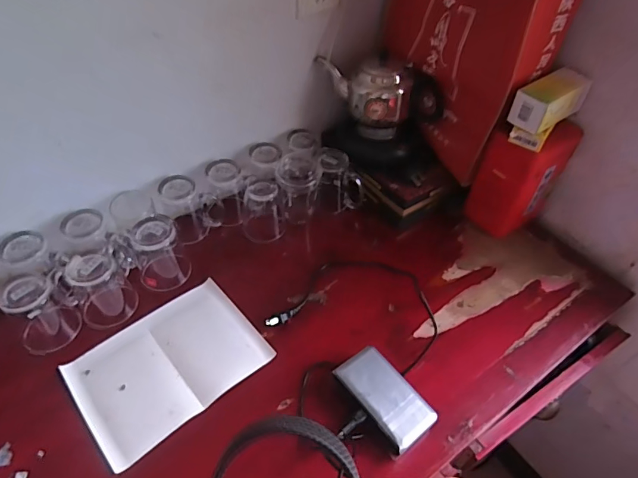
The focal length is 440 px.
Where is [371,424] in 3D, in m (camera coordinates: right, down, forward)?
(0.067, 0.236, 0.560)

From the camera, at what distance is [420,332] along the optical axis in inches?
26.39

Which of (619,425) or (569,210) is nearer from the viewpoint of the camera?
(569,210)

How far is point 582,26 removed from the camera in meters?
0.677

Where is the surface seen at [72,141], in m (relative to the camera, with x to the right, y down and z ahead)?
(-0.361, -0.143, 0.644)

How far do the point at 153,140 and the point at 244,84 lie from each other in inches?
6.98

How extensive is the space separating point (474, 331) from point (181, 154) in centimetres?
56.4

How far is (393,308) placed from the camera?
27.67 inches

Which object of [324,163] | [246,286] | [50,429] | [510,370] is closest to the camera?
[50,429]

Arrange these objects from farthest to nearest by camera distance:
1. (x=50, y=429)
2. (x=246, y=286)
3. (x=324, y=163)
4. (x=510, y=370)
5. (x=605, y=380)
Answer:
(x=605, y=380) > (x=324, y=163) > (x=246, y=286) > (x=510, y=370) > (x=50, y=429)

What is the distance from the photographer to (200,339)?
2.145 ft

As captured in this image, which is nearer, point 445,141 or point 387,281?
point 387,281

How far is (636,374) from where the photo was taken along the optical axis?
2.850 ft

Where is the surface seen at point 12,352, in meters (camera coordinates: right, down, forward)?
(-0.436, 0.161, 0.626)

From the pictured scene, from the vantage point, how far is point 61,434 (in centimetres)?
55.9

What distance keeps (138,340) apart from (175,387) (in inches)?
3.85

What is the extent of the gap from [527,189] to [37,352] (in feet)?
2.629

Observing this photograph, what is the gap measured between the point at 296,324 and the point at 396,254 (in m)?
0.263

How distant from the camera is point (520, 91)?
2.141ft

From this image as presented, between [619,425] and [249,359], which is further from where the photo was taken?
[619,425]

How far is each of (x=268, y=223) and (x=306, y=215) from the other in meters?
0.080

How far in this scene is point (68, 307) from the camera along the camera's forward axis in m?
0.661

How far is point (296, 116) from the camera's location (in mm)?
824
